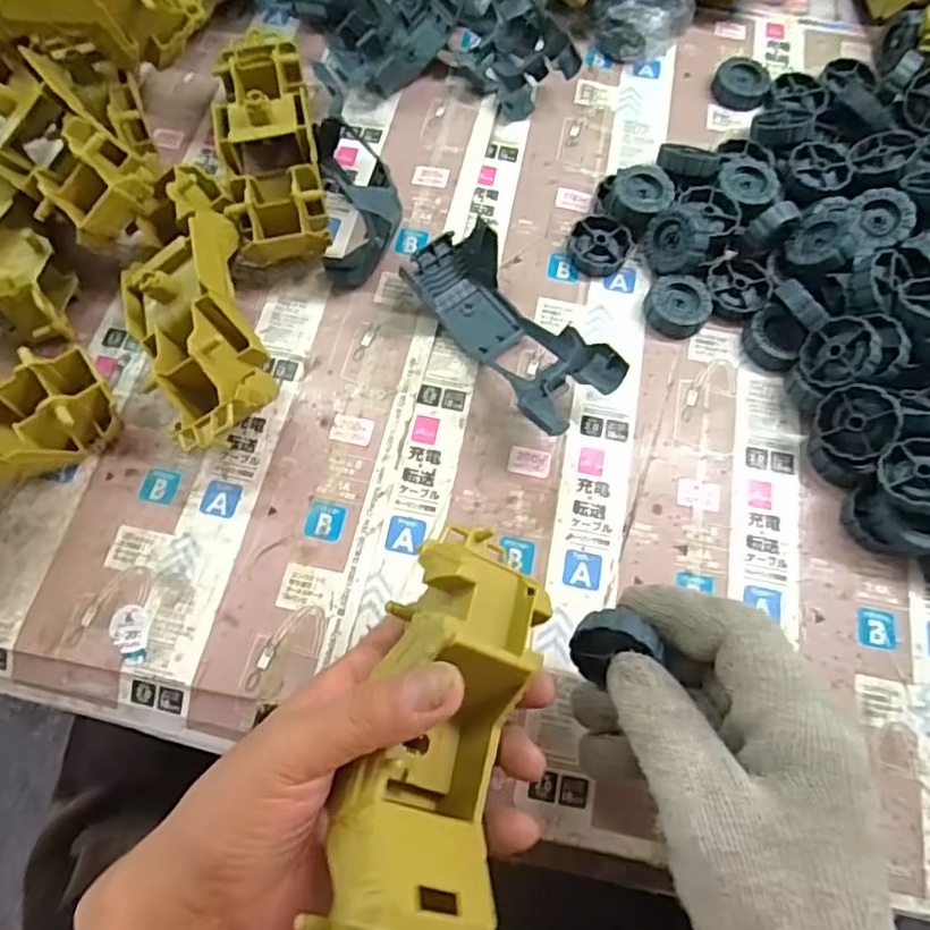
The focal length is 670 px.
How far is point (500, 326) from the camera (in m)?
0.371
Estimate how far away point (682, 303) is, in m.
0.398
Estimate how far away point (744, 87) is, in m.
0.467
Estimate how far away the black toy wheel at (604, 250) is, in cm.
42.0
